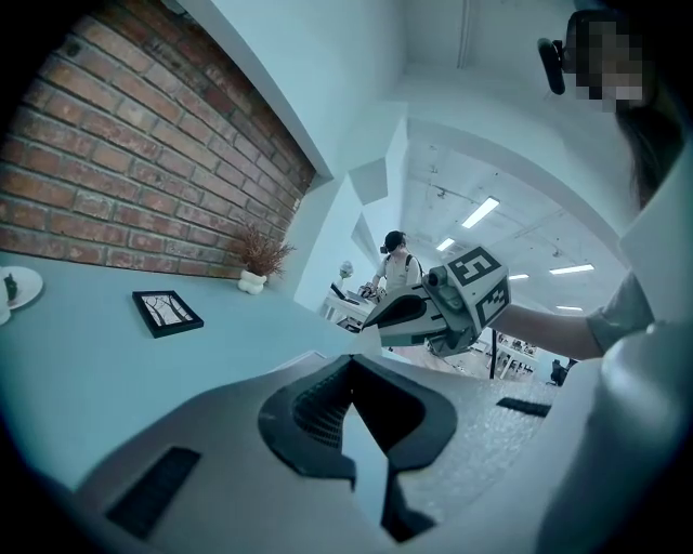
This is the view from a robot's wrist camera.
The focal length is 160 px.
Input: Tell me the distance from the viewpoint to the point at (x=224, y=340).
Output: Approximately 0.28 m
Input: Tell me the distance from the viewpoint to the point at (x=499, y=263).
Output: Approximately 0.15 m
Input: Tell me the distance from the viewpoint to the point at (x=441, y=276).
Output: Approximately 0.20 m
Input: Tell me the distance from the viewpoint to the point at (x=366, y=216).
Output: Approximately 1.45 m
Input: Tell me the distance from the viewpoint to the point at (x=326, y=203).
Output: Approximately 0.81 m
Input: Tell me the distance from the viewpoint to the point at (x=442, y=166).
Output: Approximately 2.01 m
